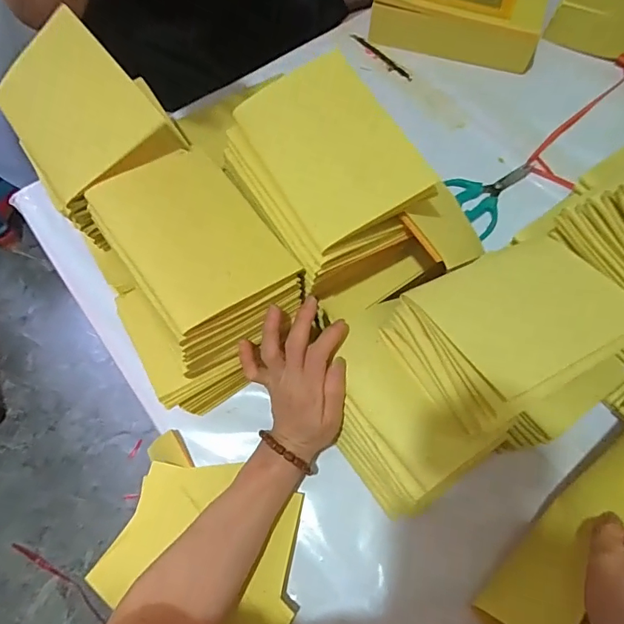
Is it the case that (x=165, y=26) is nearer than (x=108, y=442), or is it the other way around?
(x=165, y=26)

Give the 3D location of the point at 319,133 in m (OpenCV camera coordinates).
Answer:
(0.007, -0.153, 0.405)

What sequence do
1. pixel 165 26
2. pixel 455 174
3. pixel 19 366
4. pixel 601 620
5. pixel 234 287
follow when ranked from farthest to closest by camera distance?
1. pixel 19 366
2. pixel 165 26
3. pixel 455 174
4. pixel 234 287
5. pixel 601 620

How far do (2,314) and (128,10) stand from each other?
46.50 inches

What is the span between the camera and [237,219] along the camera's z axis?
47.4cm

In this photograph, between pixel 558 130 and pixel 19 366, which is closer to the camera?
pixel 558 130

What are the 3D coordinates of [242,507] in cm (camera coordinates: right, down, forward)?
(-5.9, 16.5, 39.9)

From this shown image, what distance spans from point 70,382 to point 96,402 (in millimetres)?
103

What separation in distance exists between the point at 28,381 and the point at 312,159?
4.518 ft

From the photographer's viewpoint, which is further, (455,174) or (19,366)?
(19,366)

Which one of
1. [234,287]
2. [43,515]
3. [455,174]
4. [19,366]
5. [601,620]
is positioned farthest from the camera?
[19,366]

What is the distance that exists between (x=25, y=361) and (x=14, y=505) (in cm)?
41.3

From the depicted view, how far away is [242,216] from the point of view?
477 millimetres

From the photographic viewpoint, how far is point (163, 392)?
42.8 cm

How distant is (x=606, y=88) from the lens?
0.666 meters

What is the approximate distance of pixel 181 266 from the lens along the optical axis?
44.3 centimetres

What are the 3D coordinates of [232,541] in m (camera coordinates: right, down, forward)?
(-0.065, 0.188, 0.385)

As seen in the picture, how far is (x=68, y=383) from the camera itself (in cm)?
141.2

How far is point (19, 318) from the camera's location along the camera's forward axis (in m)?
1.509

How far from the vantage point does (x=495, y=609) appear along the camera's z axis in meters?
0.387

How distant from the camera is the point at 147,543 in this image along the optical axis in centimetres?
44.6

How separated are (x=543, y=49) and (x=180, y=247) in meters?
0.630

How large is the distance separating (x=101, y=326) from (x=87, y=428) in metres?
0.975
